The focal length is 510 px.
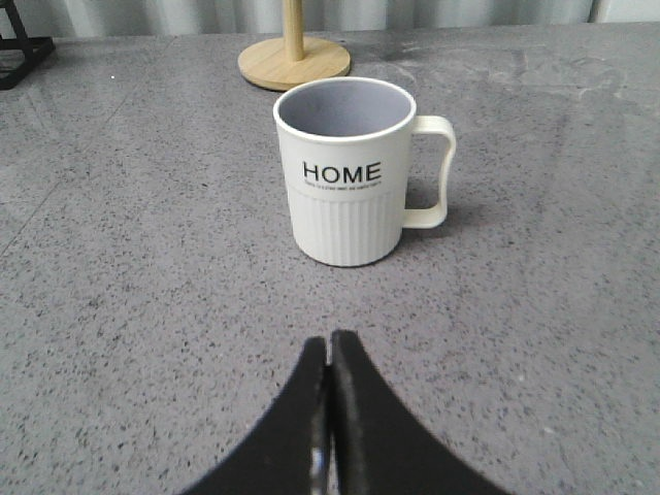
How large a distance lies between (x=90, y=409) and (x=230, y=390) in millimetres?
70

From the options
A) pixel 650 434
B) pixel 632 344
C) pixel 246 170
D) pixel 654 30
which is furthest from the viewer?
pixel 654 30

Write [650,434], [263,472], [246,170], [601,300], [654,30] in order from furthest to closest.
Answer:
[654,30]
[246,170]
[601,300]
[650,434]
[263,472]

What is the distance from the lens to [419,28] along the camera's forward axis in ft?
2.220

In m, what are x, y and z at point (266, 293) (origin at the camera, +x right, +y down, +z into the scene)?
(-0.037, 0.036, 0.313)

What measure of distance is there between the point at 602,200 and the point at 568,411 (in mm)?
189

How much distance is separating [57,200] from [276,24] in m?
0.418

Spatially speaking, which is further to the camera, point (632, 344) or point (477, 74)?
point (477, 74)

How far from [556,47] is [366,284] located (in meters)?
0.453

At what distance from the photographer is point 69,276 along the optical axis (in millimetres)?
330

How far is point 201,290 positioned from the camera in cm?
31.7

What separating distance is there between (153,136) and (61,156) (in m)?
0.079

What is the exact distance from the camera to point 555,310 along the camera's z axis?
0.295 m

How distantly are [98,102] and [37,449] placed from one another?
0.392 m

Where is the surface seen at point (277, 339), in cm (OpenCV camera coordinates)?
(-2.8, 5.9, 28.6)

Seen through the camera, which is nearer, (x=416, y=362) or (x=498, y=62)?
(x=416, y=362)

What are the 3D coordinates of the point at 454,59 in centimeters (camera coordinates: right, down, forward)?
(14.7, -20.4, 59.0)

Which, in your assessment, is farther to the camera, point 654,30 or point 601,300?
point 654,30

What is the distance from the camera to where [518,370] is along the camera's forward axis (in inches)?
10.46

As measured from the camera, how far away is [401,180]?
0.305 meters

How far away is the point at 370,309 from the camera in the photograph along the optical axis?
30.1 centimetres

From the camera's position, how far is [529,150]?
43.2 cm

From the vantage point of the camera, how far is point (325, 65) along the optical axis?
1.829 ft
